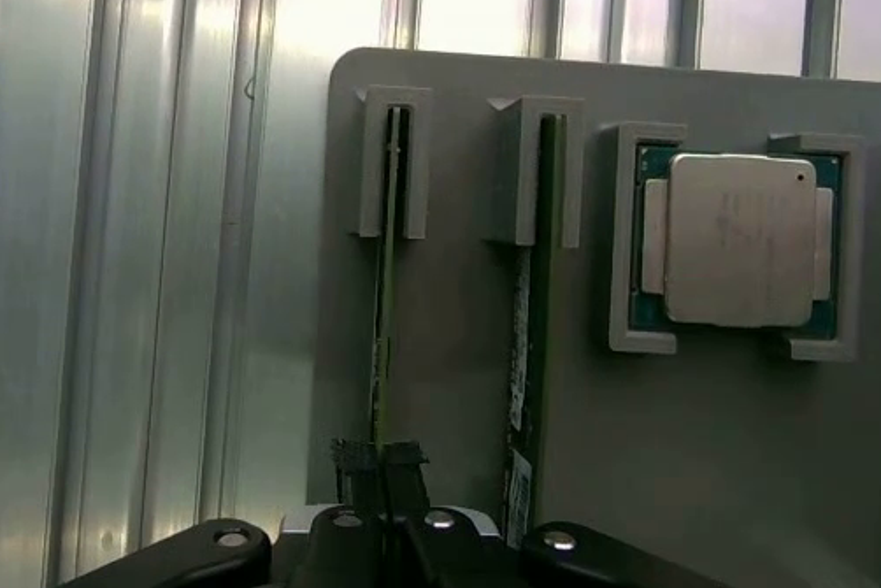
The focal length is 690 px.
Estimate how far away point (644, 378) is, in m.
0.183
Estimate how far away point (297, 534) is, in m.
0.109
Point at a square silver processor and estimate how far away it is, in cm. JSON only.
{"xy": [741, 230], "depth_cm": 17.2}
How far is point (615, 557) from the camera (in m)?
0.097
